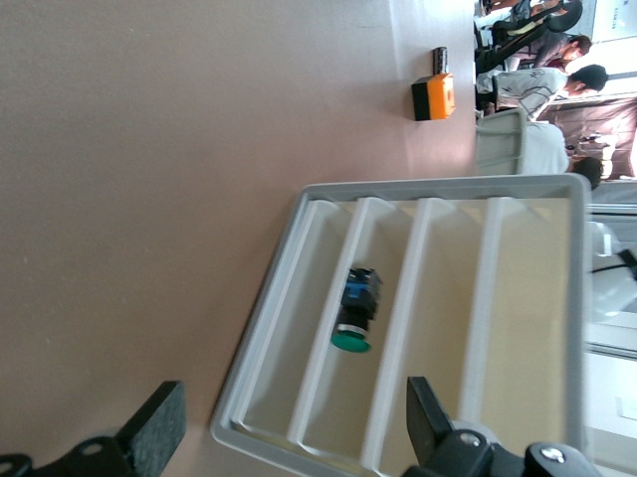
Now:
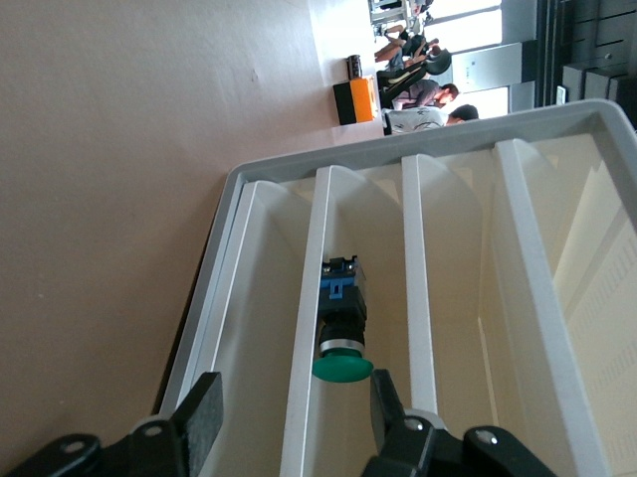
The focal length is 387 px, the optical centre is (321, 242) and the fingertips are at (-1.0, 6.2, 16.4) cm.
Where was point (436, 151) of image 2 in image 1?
[447, 196]
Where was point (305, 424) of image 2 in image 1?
[318, 373]
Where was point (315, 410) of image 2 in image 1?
[328, 366]
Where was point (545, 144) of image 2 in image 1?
[533, 201]
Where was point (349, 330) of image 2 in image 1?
[359, 320]
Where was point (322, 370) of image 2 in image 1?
[336, 341]
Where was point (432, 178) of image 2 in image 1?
[441, 215]
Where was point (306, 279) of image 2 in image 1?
[335, 281]
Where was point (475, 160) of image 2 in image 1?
[480, 204]
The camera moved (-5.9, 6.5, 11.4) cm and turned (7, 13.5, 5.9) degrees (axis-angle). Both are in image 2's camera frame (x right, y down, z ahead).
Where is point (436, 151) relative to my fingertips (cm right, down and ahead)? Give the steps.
Match in image 1: (447, 196)
Lens distortion: small
Without the rotation = (447, 196) rotated by (-7, -13.5, -5.9) degrees = (348, 237)
Shift in x = 348 - 436 = -88 px
Pixels from centre = 348 - 321 = 27 px
Depth = (focal length * move right - pixels from centre * move ahead) / shift = (387 * (-5.9) - 27 * 11.4) / (-88) = (-2283.3 - 307.8) / (-88) = -2591.1 / (-88) = 29.4 cm
Right of the camera = (x - centre x) * depth / focal length = (436 - 321) * 29.4 / 387 = 8.7 cm
Down from the camera = (y - centre y) * depth / focal length = (151 - 242) * 29.4 / 387 = -6.9 cm
Offset = (right, down, depth) - fingertips = (8.7, -6.9, 29.4) - (-1.0, 6.2, 16.4) = (9.7, -13.1, 13.0) cm
Is that point where the fingertips would close? no
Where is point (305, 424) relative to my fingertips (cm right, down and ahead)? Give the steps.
Match in image 1: (318, 373)
Lens distortion: small
Without the rotation = (318, 373) rotated by (-7, -13.5, -5.9) degrees = (240, 437)
Shift in x = 240 - 305 = -65 px
Pixels from centre = 240 - 321 = -81 px
Depth = (focal length * move right - pixels from centre * move ahead) / shift = (387 * (-5.9) - (-81) * 11.4) / (-65) = (-2283.3 - (-923.4)) / (-65) = -1359.9 / (-65) = 20.9 cm
Right of the camera = (x - centre x) * depth / focal length = (305 - 321) * 20.9 / 387 = -0.9 cm
Down from the camera = (y - centre y) * depth / focal length = (424 - 242) * 20.9 / 387 = 9.8 cm
Offset = (right, down, depth) - fingertips = (-0.9, 9.8, 20.9) - (-1.0, 6.2, 16.4) = (0.1, 3.6, 4.5) cm
Is that point where the fingertips would close? no
